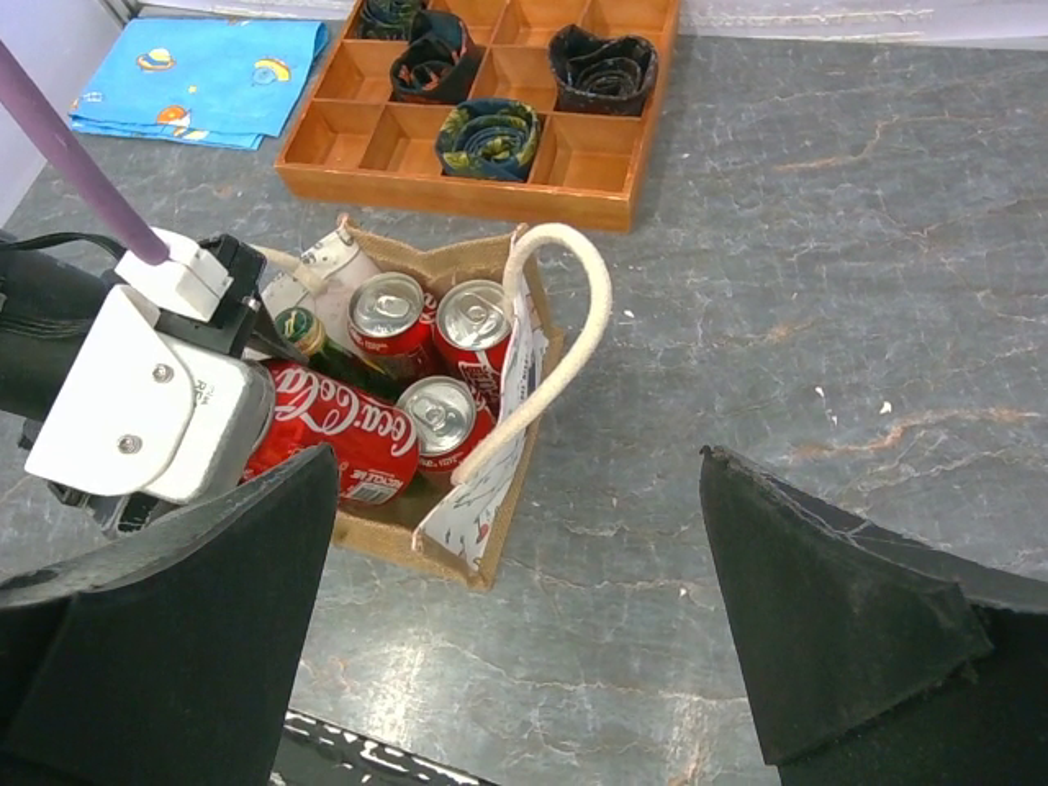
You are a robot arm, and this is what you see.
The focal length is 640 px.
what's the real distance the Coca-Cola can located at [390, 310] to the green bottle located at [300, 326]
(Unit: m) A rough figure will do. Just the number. 0.08
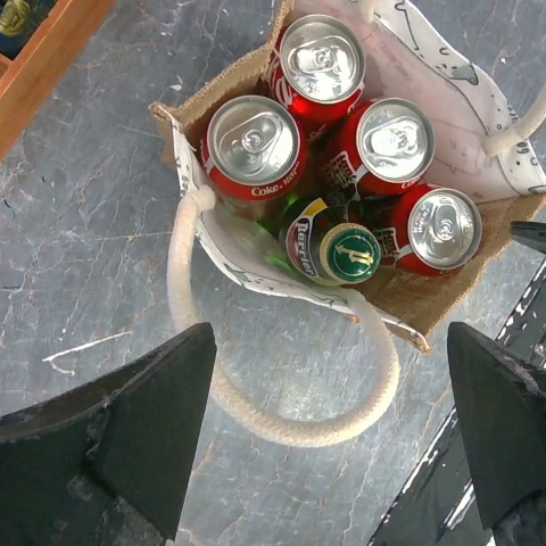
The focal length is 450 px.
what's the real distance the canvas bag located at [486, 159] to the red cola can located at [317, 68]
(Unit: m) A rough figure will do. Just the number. 0.12
